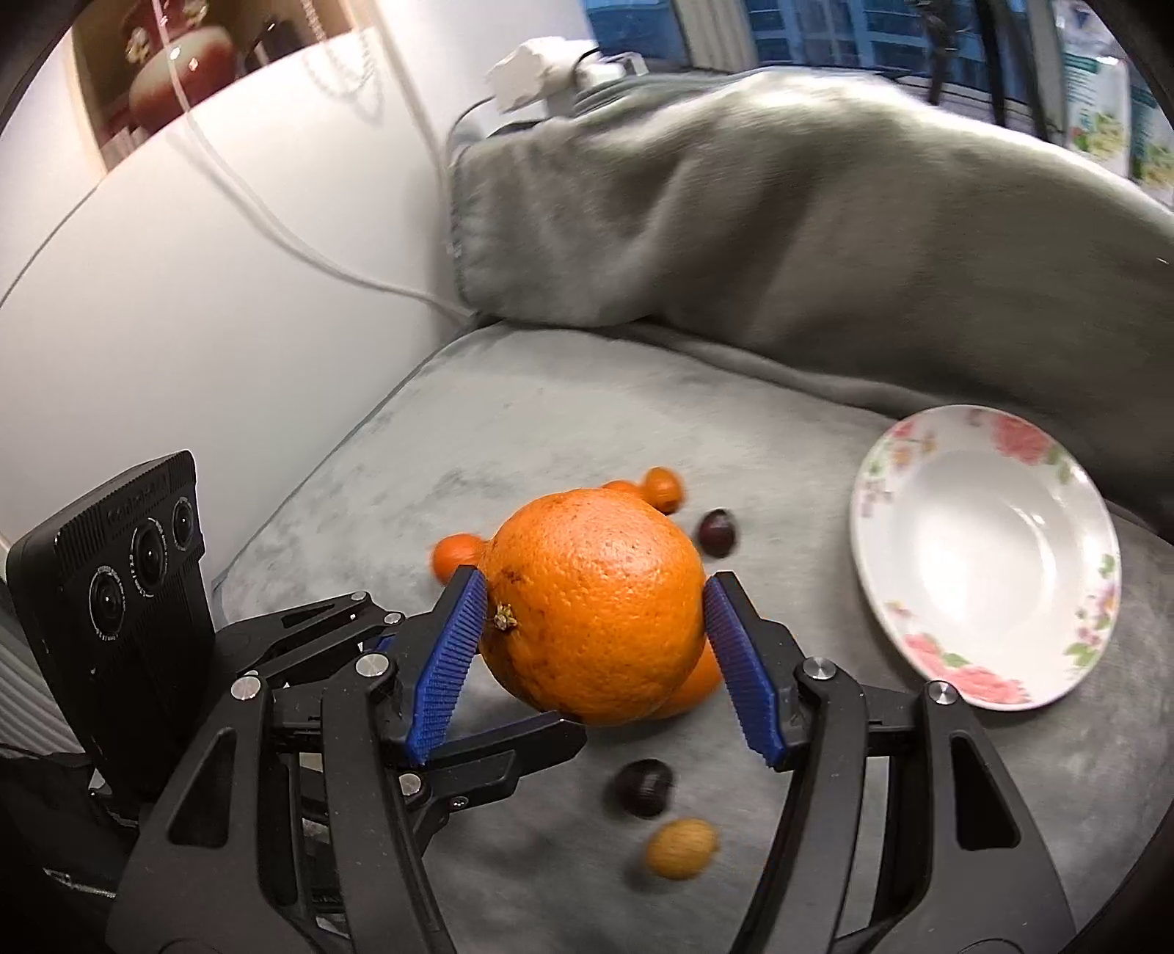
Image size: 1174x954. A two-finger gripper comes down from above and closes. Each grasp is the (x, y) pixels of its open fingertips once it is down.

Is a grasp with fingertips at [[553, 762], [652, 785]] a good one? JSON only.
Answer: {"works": false, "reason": "finger_hits_object"}

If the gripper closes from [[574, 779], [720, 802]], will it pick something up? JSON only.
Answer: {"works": true}

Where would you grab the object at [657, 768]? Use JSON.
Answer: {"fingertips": [[595, 782], [697, 794]]}

